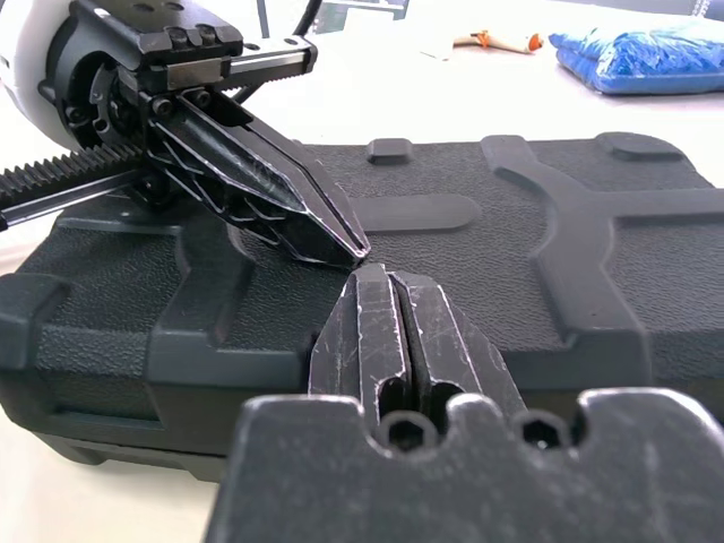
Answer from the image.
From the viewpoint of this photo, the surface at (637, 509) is 1.5 in away.
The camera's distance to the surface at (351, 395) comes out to 2.5 in.
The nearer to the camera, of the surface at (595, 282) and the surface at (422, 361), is the surface at (422, 361).
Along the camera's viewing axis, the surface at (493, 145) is 7.2 in out.
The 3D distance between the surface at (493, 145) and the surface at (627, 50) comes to 11.6 in.
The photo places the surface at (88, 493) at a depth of 5.6 in.
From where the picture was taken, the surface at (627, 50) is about 14.8 in away.
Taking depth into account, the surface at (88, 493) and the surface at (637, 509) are 6.3 in apart.
